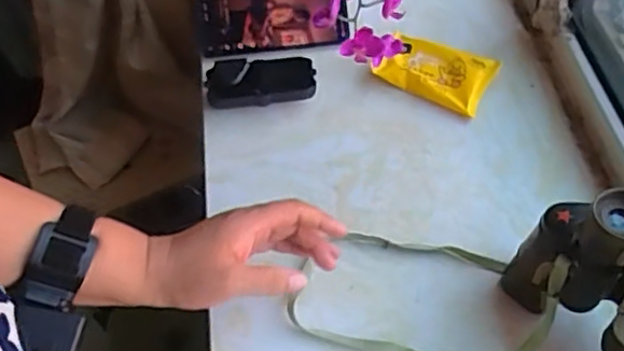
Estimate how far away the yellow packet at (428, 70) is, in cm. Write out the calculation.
Opposite edges: (370, 67), (476, 111)
Physical span ≈ 12.2 cm
Span in the image = √((476 − 370)² + (111 − 67)²) = 115 px
Focal length ≈ 650 px
Depth = focal length × physical span / span in the image = 650 × 12.2 / 115 = 69.0 cm
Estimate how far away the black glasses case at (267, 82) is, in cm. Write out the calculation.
Opposite edges: (205, 86), (314, 77)
Physical span ≈ 11.3 cm
Span in the image = √((314 − 205)² + (86 − 77)²) = 109 px
Depth = focal length × physical span / span in the image = 650 × 11.3 / 109 = 67.4 cm
